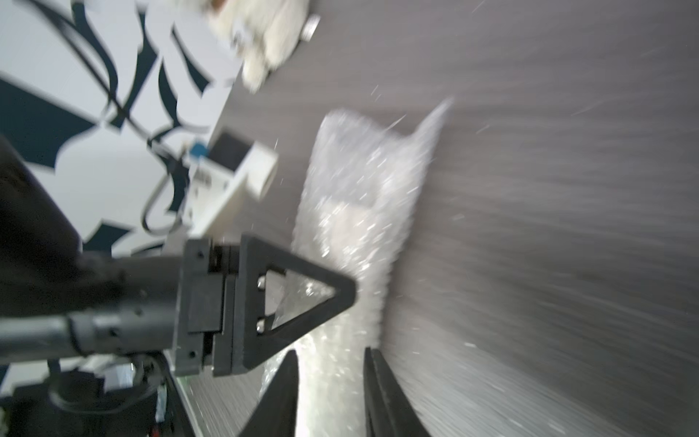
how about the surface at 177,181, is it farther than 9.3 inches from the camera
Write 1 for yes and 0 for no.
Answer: 1
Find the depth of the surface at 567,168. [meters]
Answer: 0.154
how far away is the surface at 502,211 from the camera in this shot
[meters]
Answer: 0.169
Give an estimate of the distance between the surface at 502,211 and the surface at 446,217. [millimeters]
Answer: 36
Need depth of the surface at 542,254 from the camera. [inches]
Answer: 5.9
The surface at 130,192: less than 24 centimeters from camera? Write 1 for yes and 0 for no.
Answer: 0
